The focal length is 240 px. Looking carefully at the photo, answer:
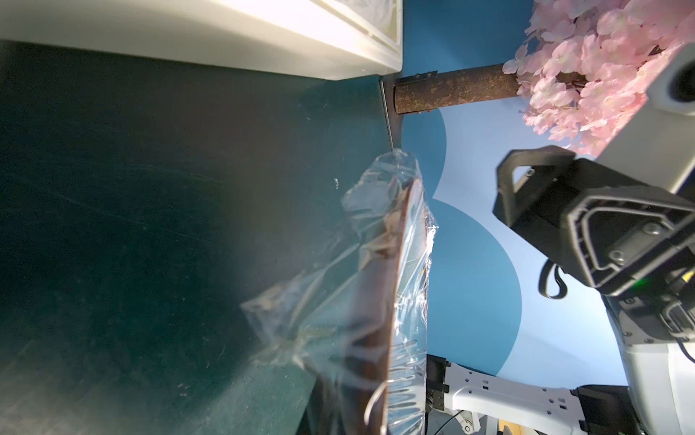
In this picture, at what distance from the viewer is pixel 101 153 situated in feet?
0.334

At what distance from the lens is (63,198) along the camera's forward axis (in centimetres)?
9.4

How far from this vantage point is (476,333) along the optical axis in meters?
0.716

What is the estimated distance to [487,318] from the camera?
0.691 meters

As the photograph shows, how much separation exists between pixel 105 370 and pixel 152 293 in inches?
1.35

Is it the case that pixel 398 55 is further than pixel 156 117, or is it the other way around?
pixel 398 55

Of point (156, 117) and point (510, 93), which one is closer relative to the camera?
point (156, 117)

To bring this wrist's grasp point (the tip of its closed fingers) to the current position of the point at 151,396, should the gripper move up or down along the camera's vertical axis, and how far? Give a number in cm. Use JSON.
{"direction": "down", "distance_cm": 3.4}

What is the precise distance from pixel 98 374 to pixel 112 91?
0.116 meters

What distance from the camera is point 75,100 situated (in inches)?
3.66

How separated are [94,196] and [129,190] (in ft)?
0.040

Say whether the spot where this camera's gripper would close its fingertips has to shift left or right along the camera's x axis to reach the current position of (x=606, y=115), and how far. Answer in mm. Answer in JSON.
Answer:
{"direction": "right", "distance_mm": 376}

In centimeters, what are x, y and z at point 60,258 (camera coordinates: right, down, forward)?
(-11.1, 1.1, 9.5)

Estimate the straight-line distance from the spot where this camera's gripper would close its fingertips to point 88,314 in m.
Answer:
0.111

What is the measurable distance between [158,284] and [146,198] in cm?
4.2

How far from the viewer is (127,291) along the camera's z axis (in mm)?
115

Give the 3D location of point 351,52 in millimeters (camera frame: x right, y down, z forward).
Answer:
(4, -96, 143)

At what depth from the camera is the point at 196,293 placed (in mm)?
148

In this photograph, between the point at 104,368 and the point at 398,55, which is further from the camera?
the point at 398,55

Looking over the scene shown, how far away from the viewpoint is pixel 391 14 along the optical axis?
19.8 cm

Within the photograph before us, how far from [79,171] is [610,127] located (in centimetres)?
58.2

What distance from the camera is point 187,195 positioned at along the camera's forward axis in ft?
0.446

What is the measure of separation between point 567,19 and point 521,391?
0.541m

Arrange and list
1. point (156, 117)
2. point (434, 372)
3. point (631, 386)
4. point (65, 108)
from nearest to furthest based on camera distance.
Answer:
point (65, 108) → point (156, 117) → point (631, 386) → point (434, 372)

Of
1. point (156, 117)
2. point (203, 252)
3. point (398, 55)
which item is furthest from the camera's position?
point (398, 55)

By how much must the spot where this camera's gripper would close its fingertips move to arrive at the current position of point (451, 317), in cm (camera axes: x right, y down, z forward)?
(32.2, 20.3, 63.3)

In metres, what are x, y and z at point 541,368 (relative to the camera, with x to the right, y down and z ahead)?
(0.555, 0.371, 0.681)
